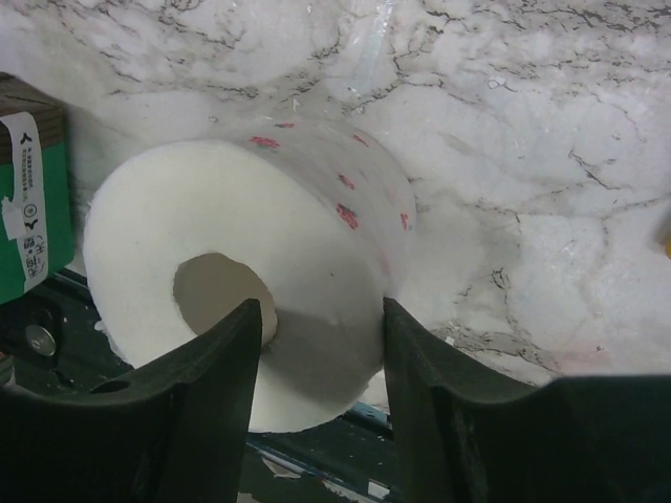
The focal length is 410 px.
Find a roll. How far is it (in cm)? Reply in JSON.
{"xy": [305, 210], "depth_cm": 11.8}
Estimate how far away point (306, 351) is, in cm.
13.6
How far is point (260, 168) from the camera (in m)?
0.117
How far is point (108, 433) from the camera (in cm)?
4.8
